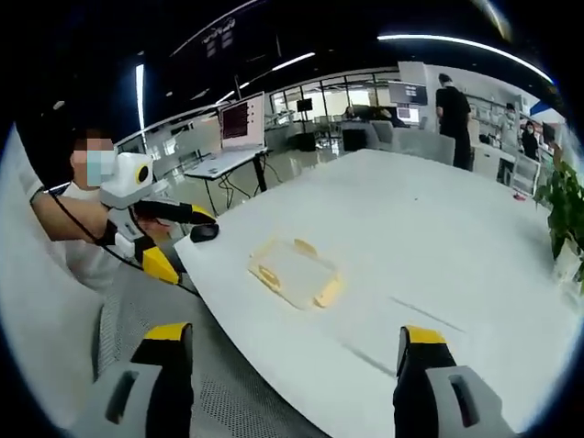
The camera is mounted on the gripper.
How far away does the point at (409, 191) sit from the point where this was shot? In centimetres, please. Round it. It's 55 cm away.
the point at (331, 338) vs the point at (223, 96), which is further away It would be the point at (223, 96).
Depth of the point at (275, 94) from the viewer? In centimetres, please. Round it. About 504 cm.
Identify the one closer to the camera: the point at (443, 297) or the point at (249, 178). It looks like the point at (443, 297) is nearer.
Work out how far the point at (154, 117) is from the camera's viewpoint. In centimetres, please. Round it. About 363 cm.
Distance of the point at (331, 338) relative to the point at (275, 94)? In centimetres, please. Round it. Best guess: 629 cm.
